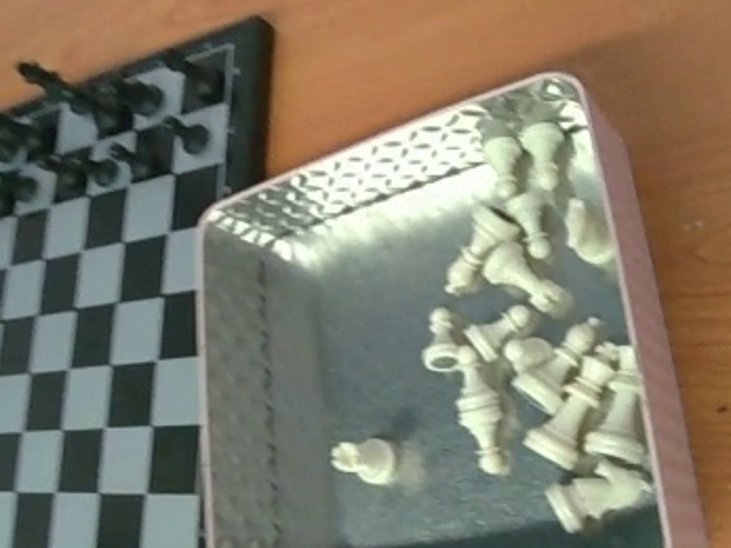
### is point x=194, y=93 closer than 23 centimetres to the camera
no

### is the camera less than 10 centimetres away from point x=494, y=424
no

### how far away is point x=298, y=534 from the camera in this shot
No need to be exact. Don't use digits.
thirty-four centimetres

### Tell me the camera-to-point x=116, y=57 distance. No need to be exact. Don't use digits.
fifty centimetres

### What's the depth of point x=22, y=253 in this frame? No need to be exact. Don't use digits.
forty-seven centimetres

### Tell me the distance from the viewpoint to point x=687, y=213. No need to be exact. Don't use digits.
thirty centimetres

